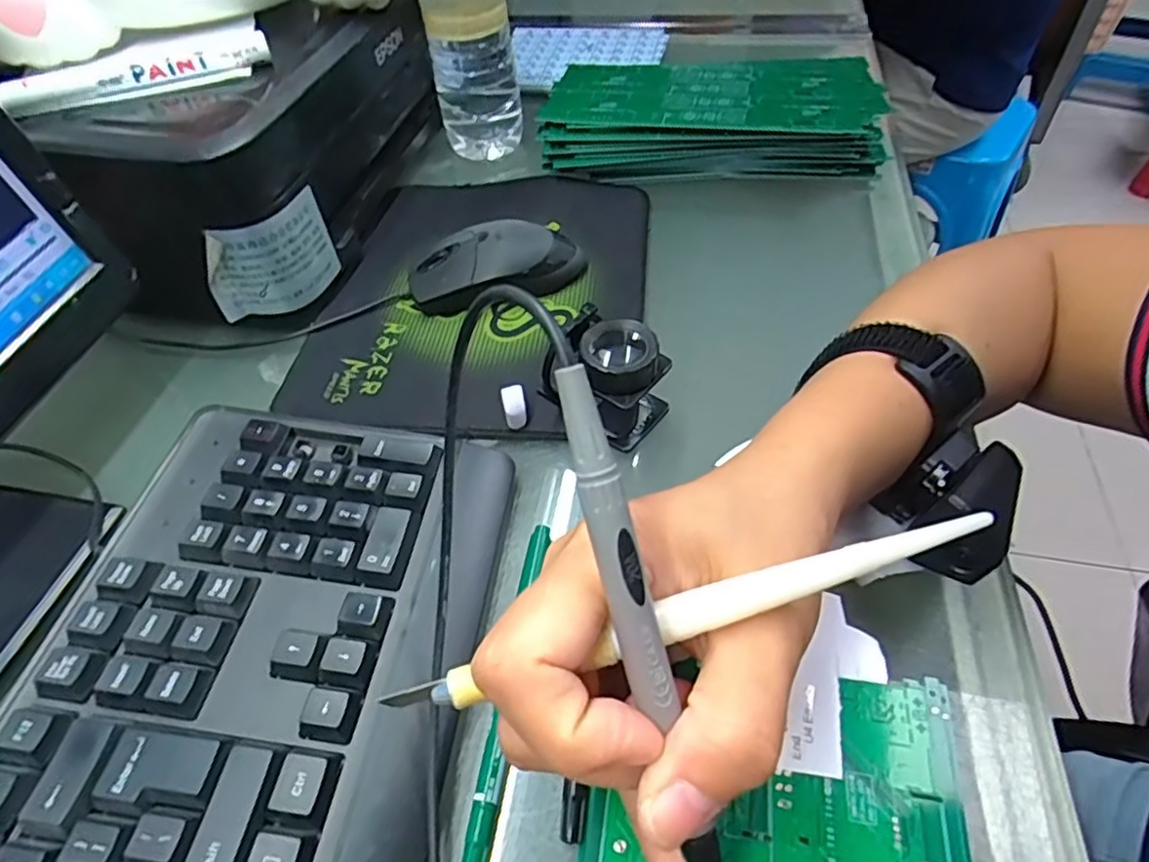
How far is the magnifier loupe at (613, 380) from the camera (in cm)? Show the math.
Edge pixels: (565, 334), (668, 410)
Actual size ≈ 6.6 cm
Size in pixels = √((668 − 565)² + (410 − 334)²) = 128 px
Focal length ≈ 650 px
Depth = focal length × actual size / size in pixels = 650 × 6.6 / 128 = 33.5 cm
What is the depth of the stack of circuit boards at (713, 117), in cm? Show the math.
Edge pixels: (537, 120), (885, 117)
Actual size ≈ 27.3 cm
Size in pixels = √((885 − 537)² + (120 − 117)²) = 348 px
Depth = focal length × actual size / size in pixels = 650 × 27.3 / 348 = 51.0 cm
